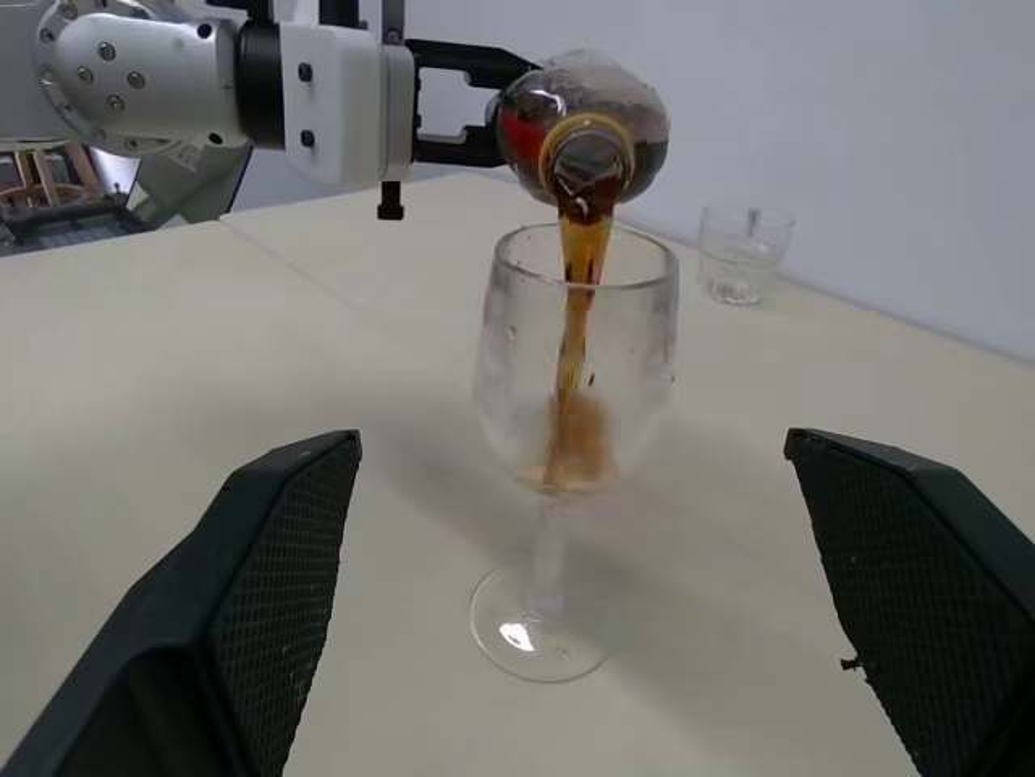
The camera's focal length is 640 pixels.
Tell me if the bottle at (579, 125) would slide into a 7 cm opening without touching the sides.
yes
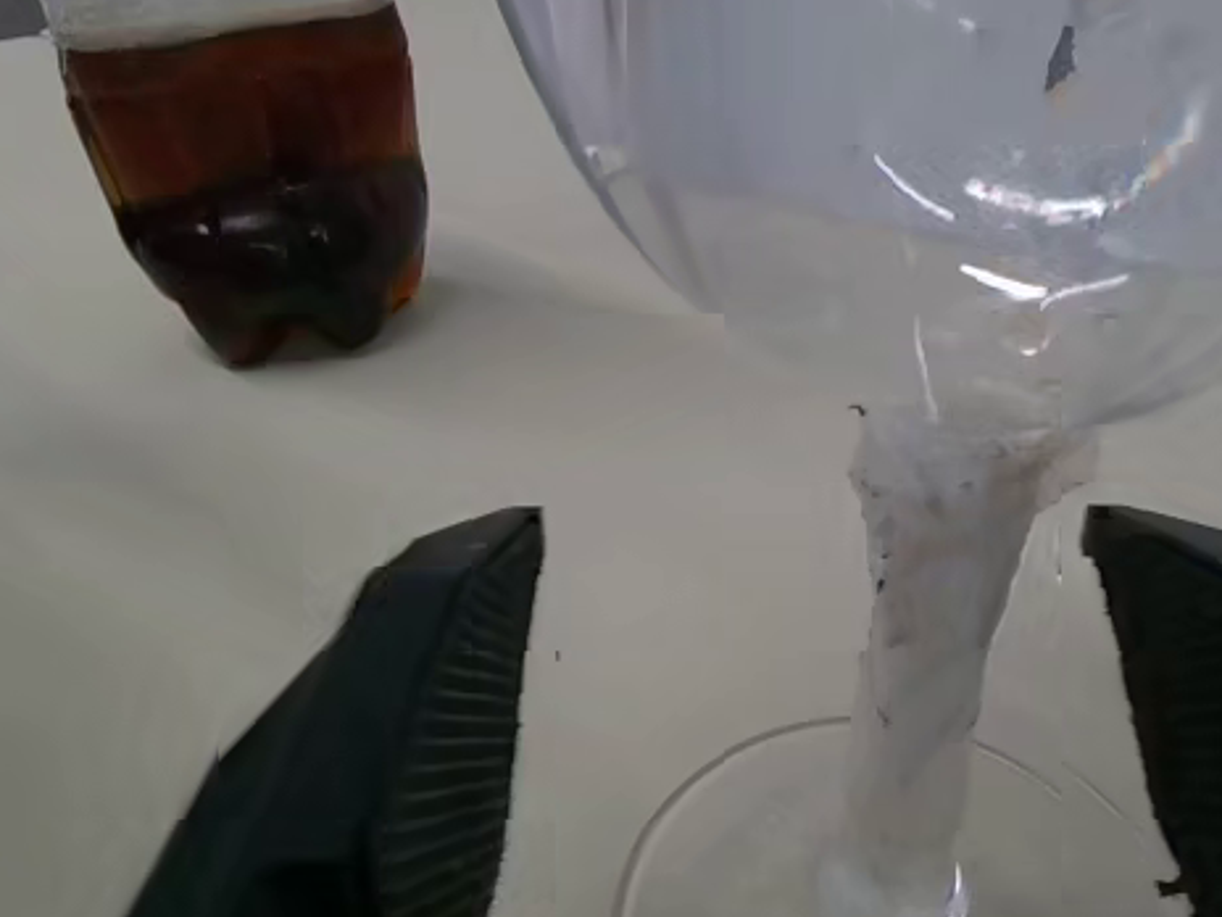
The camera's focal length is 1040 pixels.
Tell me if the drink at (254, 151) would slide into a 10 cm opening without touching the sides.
yes
